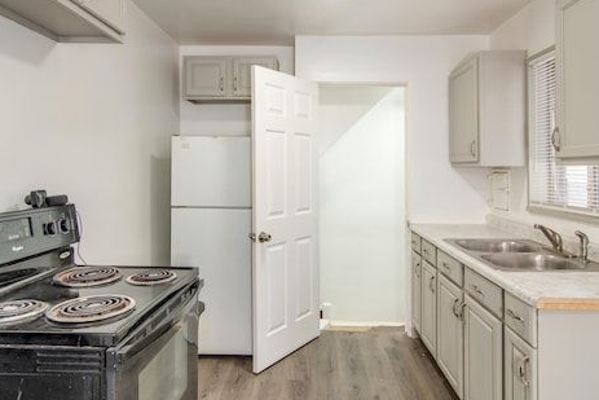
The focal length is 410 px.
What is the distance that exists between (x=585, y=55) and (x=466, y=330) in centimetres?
138

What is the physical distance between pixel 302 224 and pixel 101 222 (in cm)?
136

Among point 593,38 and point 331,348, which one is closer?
point 593,38

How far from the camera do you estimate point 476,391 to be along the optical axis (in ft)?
6.43

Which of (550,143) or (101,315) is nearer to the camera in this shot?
(101,315)

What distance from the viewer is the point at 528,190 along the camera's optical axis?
8.67 ft

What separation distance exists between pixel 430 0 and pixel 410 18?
1.02 ft

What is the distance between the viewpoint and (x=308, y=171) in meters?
3.13

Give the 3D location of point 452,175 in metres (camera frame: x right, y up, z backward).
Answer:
(1.24, 0.20, -3.27)

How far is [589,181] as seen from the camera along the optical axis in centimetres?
211

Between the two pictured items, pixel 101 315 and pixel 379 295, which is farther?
pixel 379 295

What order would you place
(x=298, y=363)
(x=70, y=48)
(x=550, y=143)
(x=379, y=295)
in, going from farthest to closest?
(x=379, y=295) → (x=298, y=363) → (x=550, y=143) → (x=70, y=48)

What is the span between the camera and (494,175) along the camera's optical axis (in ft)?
10.2

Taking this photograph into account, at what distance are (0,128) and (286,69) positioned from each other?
2.39m

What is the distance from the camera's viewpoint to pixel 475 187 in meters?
3.26

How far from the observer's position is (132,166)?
8.81 feet

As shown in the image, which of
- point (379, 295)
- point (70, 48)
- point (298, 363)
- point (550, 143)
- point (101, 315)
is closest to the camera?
point (101, 315)

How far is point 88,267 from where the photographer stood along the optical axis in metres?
1.68

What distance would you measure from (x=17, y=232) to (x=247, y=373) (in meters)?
1.79

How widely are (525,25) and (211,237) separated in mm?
2580

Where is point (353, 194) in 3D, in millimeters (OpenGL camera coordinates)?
(546, 53, -4039)

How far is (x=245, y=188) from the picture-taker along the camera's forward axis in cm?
292

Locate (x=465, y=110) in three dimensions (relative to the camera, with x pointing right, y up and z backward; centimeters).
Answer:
(120, 64, -288)
